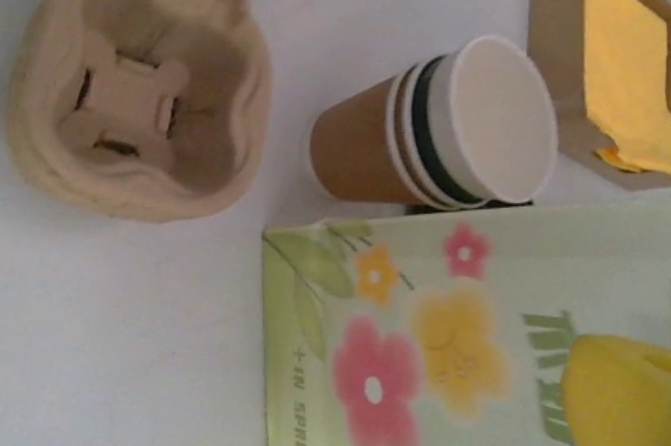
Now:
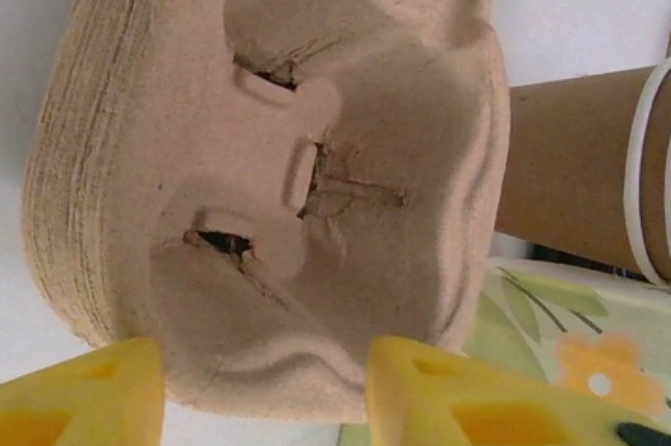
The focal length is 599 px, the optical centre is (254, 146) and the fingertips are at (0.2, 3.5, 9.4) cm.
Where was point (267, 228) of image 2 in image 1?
[147, 143]
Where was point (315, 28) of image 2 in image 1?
[148, 26]
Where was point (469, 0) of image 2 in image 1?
[238, 2]
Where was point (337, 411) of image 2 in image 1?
[163, 201]
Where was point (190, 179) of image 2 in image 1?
[94, 115]
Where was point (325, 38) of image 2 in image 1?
[157, 31]
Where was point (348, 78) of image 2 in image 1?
[188, 57]
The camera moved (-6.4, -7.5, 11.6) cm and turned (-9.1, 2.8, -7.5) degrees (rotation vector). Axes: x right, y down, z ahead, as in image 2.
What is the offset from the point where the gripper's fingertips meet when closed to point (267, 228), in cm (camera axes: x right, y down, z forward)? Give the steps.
Match in image 1: (147, 143)
Lens distortion: small
With the camera's turn undone = (147, 143) rotated by (9.1, -2.8, 7.5) degrees = (122, 30)
Disparity in y = 30 - 228 = -198 px
Pixels from centre = 30 - 146 = -116 px
Depth = (focal length * move down - pixels from centre * move ahead) / disparity = (599 * (-7.5) - (-116) * 11.6) / (-198) = (-4492.5 - (-1345.6)) / (-198) = -3146.9 / (-198) = 15.9 cm
Right of the camera = (x - centre x) * depth / focal length = (267 - 254) * 15.9 / 599 = 0.3 cm
Down from the camera = (y - centre y) * depth / focal length = (228 - 146) * 15.9 / 599 = 2.2 cm
Offset = (right, down, depth) - fingertips = (0.3, 2.2, 15.9) - (0.2, 3.5, 9.4) = (0.1, -1.3, 6.5) cm
Would closing now pinch that exact spot? no
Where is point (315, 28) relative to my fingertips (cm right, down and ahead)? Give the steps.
Match in image 1: (148, 26)
Lens distortion: small
With the camera's turn undone = (148, 26) rotated by (9.1, -2.8, 7.5) degrees = (136, -94)
Disparity in x = 136 - 315 = -179 px
Pixels from centre = 136 - 254 = -118 px
Depth = (focal length * move right - pixels from centre * move ahead) / disparity = (599 * (-6.4) - (-118) * 11.6) / (-179) = (-3833.6 - (-1368.8)) / (-179) = -2464.8 / (-179) = 13.8 cm
Right of the camera = (x - centre x) * depth / focal length = (315 - 254) * 13.8 / 599 = 1.4 cm
Down from the camera = (y - centre y) * depth / focal length = (28 - 146) * 13.8 / 599 = -2.7 cm
Offset = (right, down, depth) - fingertips = (1.4, -2.7, 13.8) - (0.2, 3.5, 9.4) = (1.2, -6.2, 4.4) cm
Would closing now pinch that exact spot? no
